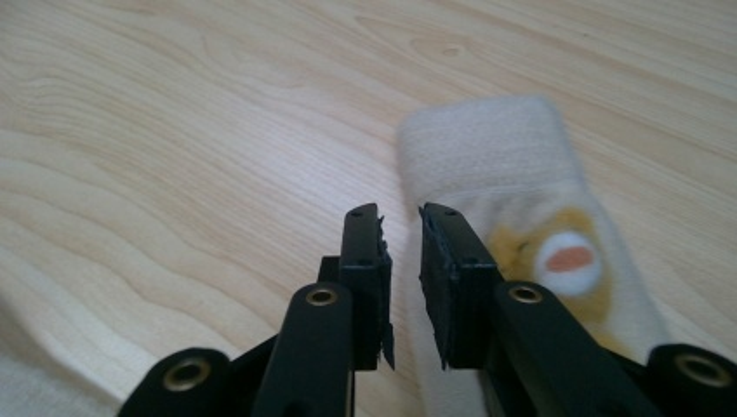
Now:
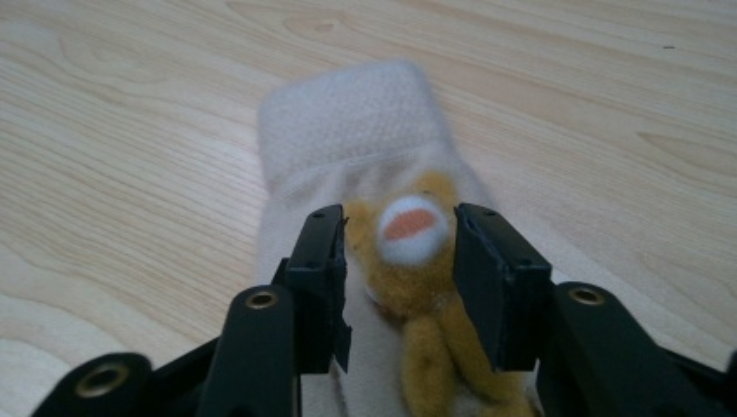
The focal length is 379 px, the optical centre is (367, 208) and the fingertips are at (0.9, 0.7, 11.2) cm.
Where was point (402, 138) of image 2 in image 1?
[543, 173]
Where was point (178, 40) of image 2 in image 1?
[311, 49]
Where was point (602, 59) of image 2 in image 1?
[726, 112]
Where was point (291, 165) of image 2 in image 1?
[440, 187]
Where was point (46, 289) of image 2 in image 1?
[202, 269]
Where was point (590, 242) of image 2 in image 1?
[713, 291]
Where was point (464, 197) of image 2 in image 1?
[598, 234]
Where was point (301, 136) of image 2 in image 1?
[450, 160]
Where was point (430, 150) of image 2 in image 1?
[568, 187]
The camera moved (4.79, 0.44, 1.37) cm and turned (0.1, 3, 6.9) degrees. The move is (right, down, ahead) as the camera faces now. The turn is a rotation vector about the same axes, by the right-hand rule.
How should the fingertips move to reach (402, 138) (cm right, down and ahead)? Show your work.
In image 1: (543, 173)
Lens distortion: small
Corrected for the turn = (543, 173) rotated by (-0.1, -3, -6.9) degrees = (514, 155)
Parallax in x = 514 − 402 = 112 px
Pixels from centre = 514 − 367 = 147 px
Depth = (focal length × move right − pixels from centre × move ahead) ÷ parallax = (379 × 4.79 − 147 × 1.37) ÷ 112 = (1815.41 − 201.39) ÷ 112 = 1614.02 ÷ 112 = 14.4 cm
Right of the camera = (x − centre x) × depth ÷ focal length = (402 − 367) × 14.4 ÷ 379 = 1.3 cm
Down from the camera = (y − centre y) × depth ÷ focal length = (138 − 208) × 14.4 ÷ 379 = -2.7 cm
Offset = (right, down, depth) − fingertips = (1.3, -2.7, 14.4) − (0.9, 0.7, 11.2) = (0.4, -3.4, 3.2) cm
Between the fingers? no
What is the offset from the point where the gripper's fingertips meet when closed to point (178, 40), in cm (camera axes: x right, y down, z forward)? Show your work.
In image 1: (311, 49)
Lens distortion: small
Corrected for the turn = (311, 49) rotated by (-0.1, -3, -6.9) degrees = (272, 57)
Parallax in x = 272 − 178 = 94 px
Pixels from centre = 272 − 367 = -95 px
Depth = (focal length × move right − pixels from centre × move ahead) ÷ parallax = (379 × 4.79 − (-95) × 1.37) ÷ 94 = (1815.41 − (-130.15)) ÷ 94 = 1945.56 ÷ 94 = 20.7 cm
Right of the camera ≈ -10.5 cm
Down from the camera ≈ -9.2 cm
Offset = (right, down, depth) − fingertips = (-10.5, -9.2, 20.7) − (0.9, 0.7, 11.2) = (-11.4, -9.9, 9.5) cm
Between the fingers? no
